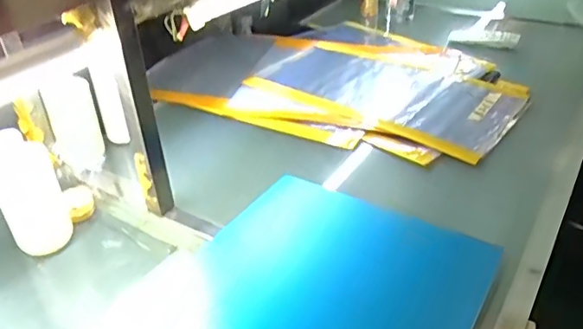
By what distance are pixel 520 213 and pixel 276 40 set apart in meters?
0.729

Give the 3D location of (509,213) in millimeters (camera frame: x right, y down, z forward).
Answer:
(485, 109, 1163)

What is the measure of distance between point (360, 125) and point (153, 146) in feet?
1.390

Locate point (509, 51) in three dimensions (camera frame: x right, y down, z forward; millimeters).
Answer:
(560, -291, 1348)

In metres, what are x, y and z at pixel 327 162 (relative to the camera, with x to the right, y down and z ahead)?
(0.069, -0.004, 1.008)

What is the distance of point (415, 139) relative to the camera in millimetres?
942

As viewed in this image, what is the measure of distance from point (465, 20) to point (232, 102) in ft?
2.930

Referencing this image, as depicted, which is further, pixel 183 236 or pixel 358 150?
pixel 358 150

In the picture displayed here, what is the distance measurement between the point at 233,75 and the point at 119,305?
767mm

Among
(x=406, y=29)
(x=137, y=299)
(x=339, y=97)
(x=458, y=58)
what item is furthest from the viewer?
(x=406, y=29)

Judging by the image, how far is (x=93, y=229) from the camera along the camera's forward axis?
769 mm

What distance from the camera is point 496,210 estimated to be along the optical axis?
114.3 cm

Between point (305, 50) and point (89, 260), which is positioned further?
point (305, 50)

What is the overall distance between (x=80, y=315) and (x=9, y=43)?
1.462 ft

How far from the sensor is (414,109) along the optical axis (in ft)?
3.375

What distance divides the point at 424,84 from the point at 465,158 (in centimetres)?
31.6

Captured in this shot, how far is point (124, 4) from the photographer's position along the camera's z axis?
2.089 feet

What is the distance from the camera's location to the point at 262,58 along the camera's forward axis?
129.6 cm

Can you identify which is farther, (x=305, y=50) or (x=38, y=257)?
(x=305, y=50)

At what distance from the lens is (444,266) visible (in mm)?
836

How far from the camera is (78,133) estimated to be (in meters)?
0.925

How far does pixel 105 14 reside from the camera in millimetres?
630

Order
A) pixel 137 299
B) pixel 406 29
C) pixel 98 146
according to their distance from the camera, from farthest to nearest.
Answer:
1. pixel 406 29
2. pixel 98 146
3. pixel 137 299
